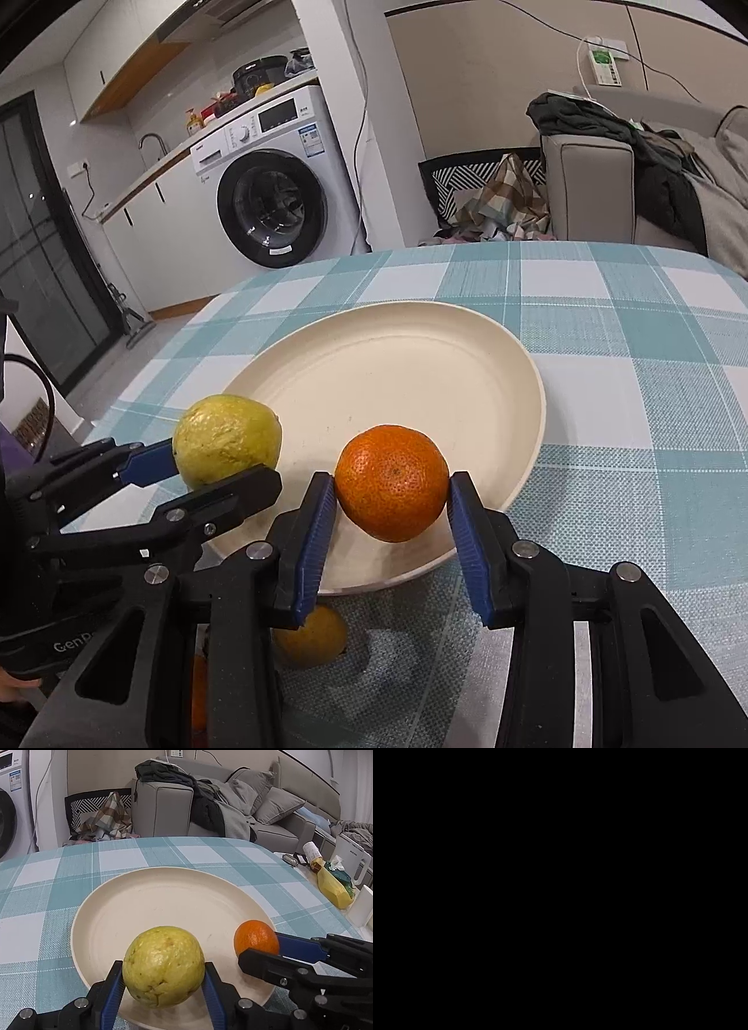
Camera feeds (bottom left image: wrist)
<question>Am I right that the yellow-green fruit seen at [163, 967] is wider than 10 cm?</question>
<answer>No.</answer>
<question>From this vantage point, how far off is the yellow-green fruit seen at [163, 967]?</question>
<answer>The camera is 90 mm from the yellow-green fruit seen at [163, 967].</answer>
